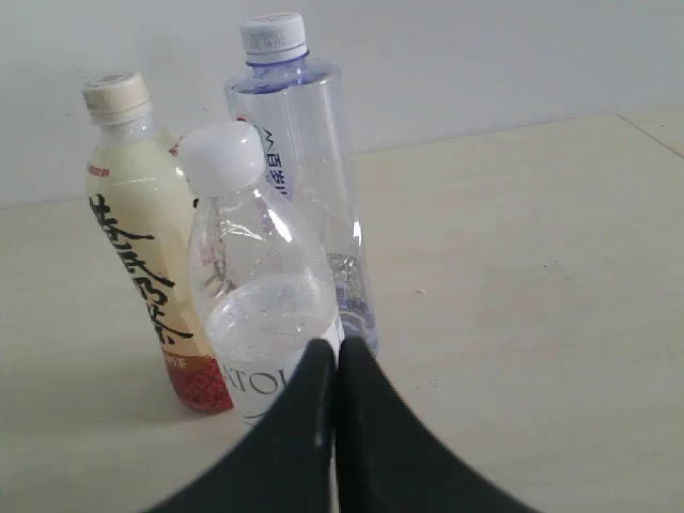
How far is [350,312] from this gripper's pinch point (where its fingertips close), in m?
0.216

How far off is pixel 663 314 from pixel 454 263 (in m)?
0.153

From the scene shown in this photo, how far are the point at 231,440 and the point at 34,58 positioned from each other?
0.504m

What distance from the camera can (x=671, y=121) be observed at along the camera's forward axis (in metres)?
0.622

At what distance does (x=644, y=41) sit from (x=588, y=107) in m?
0.093

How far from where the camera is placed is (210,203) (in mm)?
203

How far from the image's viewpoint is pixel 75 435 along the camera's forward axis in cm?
35.5

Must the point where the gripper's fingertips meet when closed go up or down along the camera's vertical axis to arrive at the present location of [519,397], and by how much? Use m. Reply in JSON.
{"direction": "down", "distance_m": 0.068}

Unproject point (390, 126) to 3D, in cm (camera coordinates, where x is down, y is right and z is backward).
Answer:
(-13.8, 6.4, -67.1)

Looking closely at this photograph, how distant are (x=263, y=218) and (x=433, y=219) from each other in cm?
32.9

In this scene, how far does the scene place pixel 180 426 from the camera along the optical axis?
34.8 centimetres

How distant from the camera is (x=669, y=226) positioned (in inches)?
17.73

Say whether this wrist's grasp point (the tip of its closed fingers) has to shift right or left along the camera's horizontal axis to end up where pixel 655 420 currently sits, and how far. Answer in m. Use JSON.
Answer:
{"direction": "right", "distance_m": 0.178}

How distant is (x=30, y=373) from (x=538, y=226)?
44.1 cm

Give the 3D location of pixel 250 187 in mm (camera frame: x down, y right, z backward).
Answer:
(-18, -35, -204)

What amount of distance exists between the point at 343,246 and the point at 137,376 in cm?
20.0

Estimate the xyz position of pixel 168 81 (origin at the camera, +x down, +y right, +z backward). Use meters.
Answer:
(-0.180, -0.202, -0.623)

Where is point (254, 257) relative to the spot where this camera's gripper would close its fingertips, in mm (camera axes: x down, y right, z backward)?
(-23, -34, -90)

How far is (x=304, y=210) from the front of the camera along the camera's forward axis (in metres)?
0.287

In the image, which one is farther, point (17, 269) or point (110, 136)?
point (17, 269)

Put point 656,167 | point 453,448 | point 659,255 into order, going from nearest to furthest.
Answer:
point 453,448, point 659,255, point 656,167

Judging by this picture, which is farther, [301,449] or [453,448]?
[453,448]

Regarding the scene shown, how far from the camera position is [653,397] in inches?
12.30

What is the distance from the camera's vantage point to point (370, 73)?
0.632m

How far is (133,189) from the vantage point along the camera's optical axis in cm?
26.4

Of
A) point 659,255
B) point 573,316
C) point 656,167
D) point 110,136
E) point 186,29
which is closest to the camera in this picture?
point 110,136

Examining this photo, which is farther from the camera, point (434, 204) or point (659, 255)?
point (434, 204)
